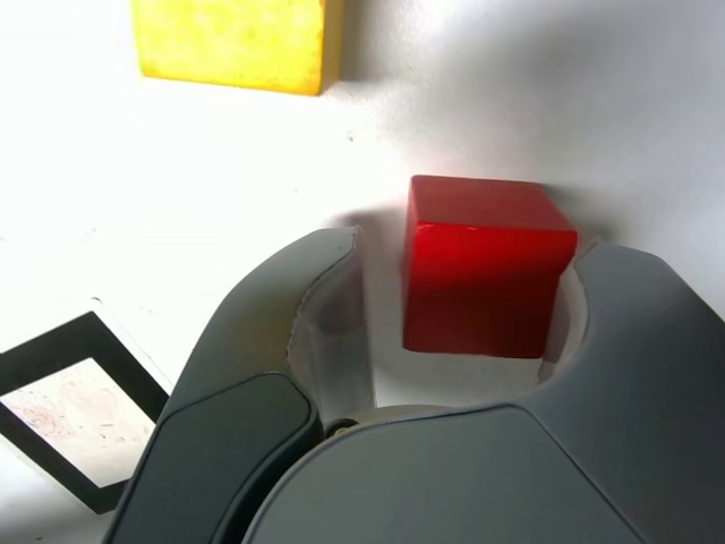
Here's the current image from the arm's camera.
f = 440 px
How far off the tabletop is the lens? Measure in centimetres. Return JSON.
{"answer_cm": 14.2}
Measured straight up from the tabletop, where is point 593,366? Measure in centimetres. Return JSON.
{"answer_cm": 8.7}
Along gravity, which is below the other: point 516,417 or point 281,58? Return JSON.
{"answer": "point 281,58"}
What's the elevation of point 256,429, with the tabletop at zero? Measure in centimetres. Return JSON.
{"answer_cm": 9.5}
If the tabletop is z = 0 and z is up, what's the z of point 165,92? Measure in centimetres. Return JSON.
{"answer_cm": 0.0}
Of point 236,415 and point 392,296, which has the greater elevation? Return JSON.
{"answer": "point 236,415"}
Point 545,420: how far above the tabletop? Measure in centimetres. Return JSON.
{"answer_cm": 9.7}
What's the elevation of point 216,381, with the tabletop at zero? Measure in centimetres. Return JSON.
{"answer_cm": 8.6}
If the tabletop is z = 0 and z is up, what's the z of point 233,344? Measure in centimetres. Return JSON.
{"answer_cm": 7.7}
